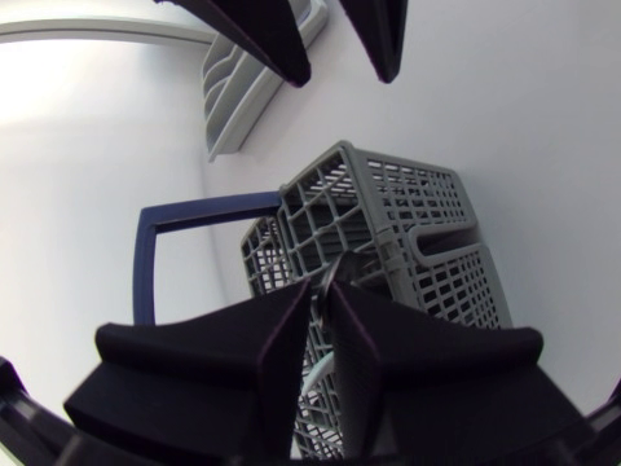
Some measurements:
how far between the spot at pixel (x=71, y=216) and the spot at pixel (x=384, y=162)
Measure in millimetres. about 717 millimetres
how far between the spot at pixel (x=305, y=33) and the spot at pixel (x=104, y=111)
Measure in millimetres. about 735 millimetres
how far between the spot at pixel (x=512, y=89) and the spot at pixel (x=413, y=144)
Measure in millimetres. about 101 millimetres
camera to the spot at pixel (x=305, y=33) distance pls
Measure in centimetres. about 30.6 centimetres
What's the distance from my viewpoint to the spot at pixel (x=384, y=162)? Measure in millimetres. about 145 millimetres
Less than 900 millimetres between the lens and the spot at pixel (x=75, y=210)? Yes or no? yes
